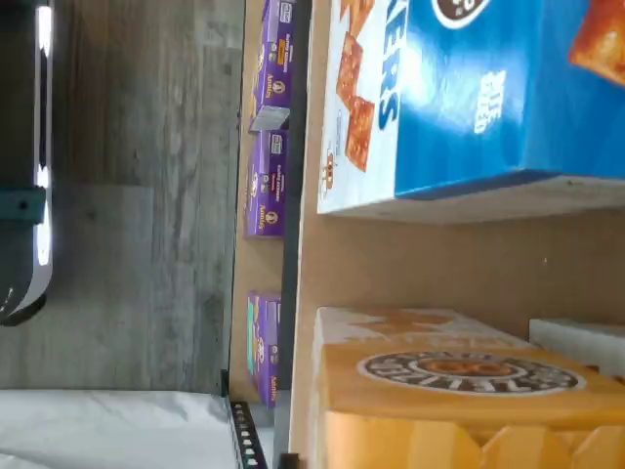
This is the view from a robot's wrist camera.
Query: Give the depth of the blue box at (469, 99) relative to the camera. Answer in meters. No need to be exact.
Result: 0.14 m
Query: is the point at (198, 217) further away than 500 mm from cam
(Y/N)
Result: Y
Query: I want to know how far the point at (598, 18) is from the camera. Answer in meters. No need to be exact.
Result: 0.11 m
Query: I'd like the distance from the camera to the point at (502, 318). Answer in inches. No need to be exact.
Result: 14 in
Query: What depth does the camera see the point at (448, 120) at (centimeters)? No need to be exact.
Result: 15 cm
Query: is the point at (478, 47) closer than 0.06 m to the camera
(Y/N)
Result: N
